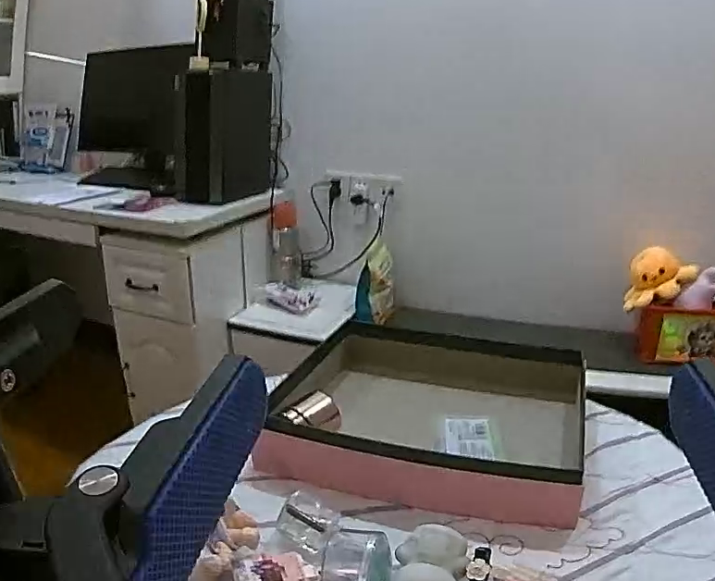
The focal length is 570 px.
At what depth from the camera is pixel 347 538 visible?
37.8 cm

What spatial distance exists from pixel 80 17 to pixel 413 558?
228.6cm

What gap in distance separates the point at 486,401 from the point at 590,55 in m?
1.13

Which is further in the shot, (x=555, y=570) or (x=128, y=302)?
(x=128, y=302)

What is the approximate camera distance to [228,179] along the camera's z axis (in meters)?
1.49

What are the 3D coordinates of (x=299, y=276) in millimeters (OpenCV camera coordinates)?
(-177, -41, 1727)

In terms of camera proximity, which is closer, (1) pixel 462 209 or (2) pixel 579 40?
(2) pixel 579 40

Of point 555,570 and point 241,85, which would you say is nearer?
point 555,570

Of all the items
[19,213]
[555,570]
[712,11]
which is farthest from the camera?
[19,213]

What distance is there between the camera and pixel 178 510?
3.29 inches

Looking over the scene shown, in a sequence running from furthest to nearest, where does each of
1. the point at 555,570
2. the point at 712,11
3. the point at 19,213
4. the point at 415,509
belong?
the point at 19,213, the point at 712,11, the point at 415,509, the point at 555,570

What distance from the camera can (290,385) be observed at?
53.0cm

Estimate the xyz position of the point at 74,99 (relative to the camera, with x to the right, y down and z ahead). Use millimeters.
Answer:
(-1165, -702, 1994)

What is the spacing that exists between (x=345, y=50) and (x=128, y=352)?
40.81 inches

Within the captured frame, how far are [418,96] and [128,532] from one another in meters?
1.55

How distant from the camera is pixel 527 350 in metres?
0.59

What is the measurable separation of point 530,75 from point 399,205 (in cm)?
51.9

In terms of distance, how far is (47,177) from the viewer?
6.111ft

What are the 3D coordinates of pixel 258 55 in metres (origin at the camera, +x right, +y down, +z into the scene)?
(-0.296, -0.643, 1.489)

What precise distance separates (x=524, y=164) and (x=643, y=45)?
0.46 metres

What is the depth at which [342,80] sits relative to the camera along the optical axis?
1567 mm

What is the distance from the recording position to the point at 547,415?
0.55m

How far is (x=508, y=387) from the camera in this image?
0.60 m
